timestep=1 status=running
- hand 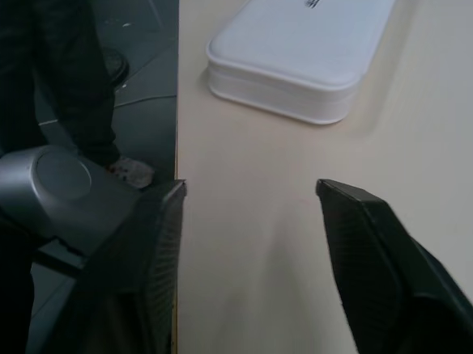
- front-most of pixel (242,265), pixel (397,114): pixel (242,265)
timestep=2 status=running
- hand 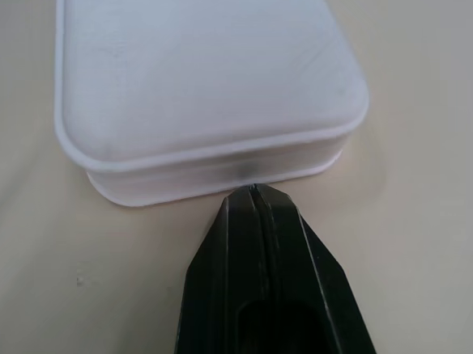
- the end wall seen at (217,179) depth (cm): 9
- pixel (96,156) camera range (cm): 8
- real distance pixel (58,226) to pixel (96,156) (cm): 4
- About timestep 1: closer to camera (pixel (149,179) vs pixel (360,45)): pixel (360,45)
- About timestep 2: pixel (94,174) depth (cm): 8
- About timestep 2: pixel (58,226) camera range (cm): 10
